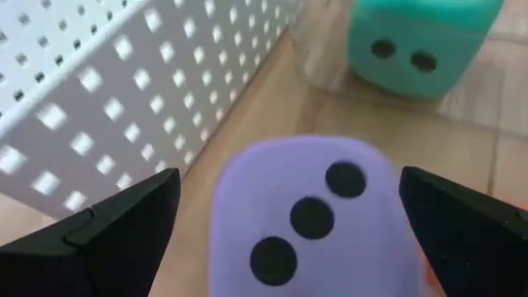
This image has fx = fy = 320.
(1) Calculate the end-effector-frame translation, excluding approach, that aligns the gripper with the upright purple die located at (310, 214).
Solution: right: 0.008 m / down: 0.020 m
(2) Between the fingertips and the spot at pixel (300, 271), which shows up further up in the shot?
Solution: the fingertips
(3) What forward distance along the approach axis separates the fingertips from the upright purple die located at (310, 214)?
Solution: 0.008 m
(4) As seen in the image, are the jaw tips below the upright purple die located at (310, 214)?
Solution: no
